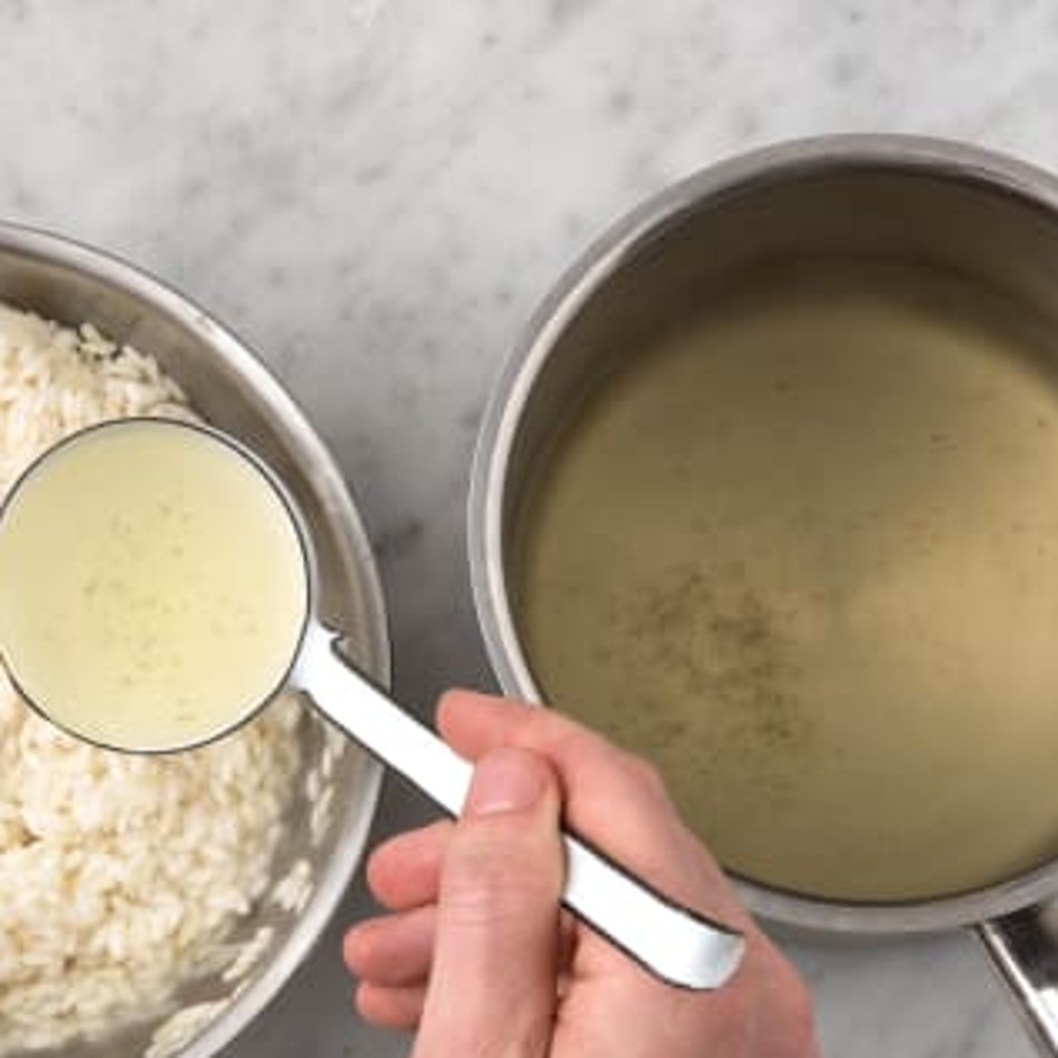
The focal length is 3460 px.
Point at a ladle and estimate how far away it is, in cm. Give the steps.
Pixel: (231, 632)
Edges: (11, 492), (732, 972)
Span in the image = √((732 − 11)² + (972 − 492)²) = 866 px
Actual span ≈ 19.2 cm
Depth = focal length × actual span ÷ span in the image = 3460 × 19.2 ÷ 866 = 76.7 cm
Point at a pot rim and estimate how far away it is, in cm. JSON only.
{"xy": [352, 762], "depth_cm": 78.0}
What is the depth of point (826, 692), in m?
0.80
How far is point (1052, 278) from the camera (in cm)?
78.1
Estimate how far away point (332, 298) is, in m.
0.85
